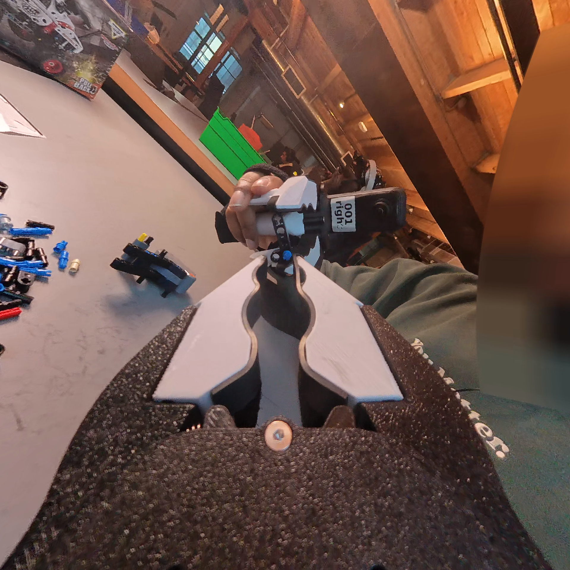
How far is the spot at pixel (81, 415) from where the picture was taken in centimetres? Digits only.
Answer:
13.9
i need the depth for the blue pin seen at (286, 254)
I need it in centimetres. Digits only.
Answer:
15.6
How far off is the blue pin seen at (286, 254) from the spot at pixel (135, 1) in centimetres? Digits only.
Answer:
386.5
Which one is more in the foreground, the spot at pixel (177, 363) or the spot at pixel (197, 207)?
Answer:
spot at pixel (177, 363)
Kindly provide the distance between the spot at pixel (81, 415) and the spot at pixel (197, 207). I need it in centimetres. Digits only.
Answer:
45.8
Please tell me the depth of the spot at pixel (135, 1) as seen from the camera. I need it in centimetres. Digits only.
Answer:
237.6
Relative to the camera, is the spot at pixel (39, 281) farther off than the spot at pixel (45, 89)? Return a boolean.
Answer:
false
